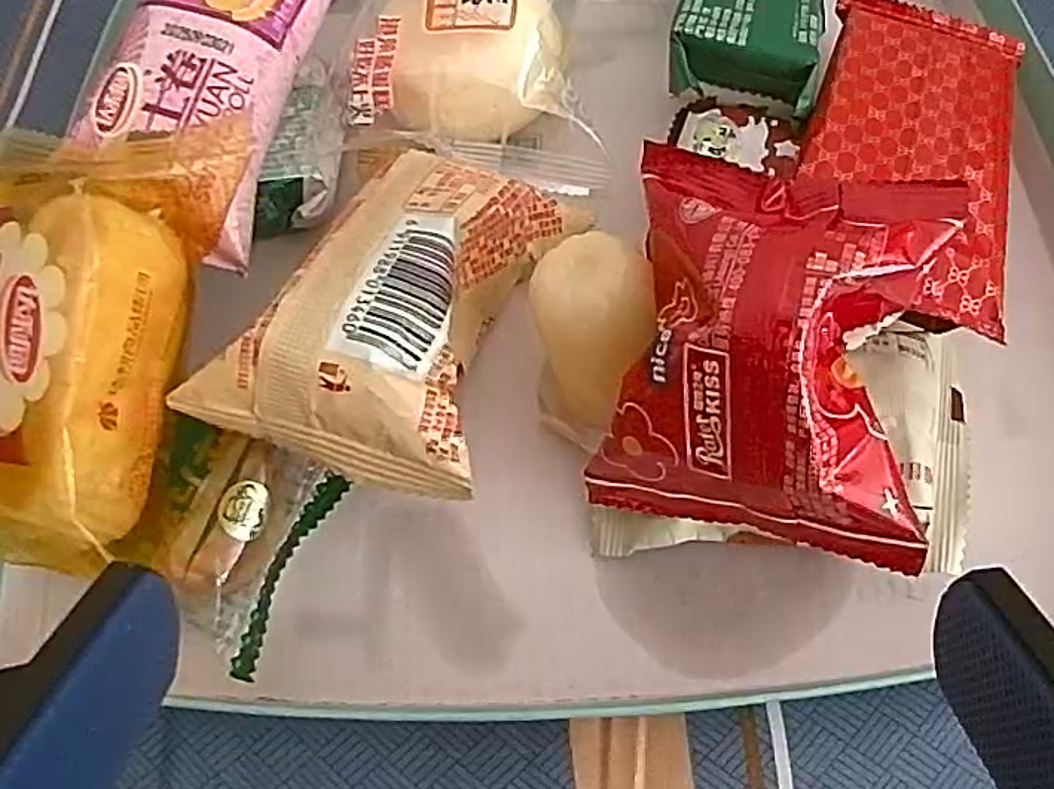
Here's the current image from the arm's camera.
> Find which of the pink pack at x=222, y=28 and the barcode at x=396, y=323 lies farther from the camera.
The pink pack
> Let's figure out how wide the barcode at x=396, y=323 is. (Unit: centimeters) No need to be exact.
About 2 cm
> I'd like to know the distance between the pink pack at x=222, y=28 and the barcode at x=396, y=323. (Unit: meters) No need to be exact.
About 0.09 m
